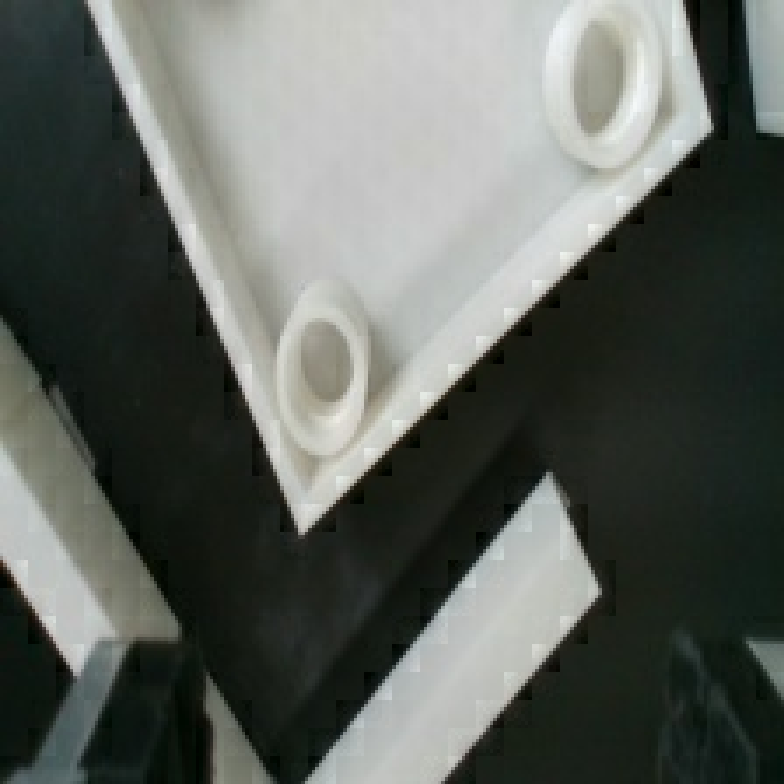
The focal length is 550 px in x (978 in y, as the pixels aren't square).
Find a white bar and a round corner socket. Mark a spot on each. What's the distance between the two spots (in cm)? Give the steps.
White bar: pixel (533, 582), depth ≈ 21.6 cm
Round corner socket: pixel (320, 425), depth ≈ 20.2 cm
Gap in the image plane ≈ 8.9 cm
Depth gap = 21.6 − 20.2 = 1.4 cm
Straight-line distance = √(gap in the image plane² + depth gap²) = √(8.9² + 1.4²) = 9.0 cm
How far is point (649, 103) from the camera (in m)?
0.179
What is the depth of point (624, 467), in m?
0.235
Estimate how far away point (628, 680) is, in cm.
25.2
